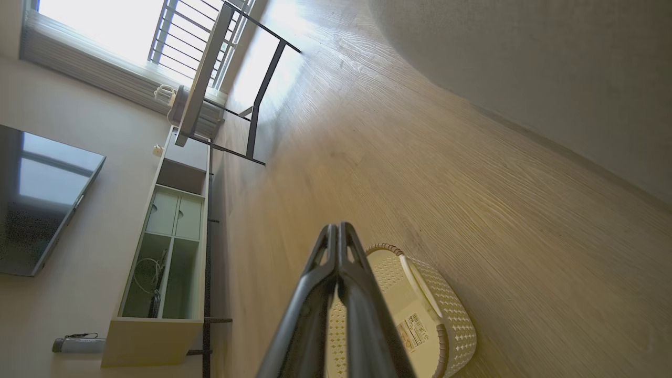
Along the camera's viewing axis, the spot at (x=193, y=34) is 3.21m out.
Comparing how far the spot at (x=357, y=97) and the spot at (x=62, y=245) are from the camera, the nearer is the spot at (x=357, y=97).
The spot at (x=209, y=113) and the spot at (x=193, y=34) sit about 1.01m from each other.
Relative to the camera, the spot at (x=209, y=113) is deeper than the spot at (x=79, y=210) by 1.45m.
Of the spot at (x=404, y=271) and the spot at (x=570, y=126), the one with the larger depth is the spot at (x=404, y=271).
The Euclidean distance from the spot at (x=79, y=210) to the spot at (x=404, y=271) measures 2.32m.
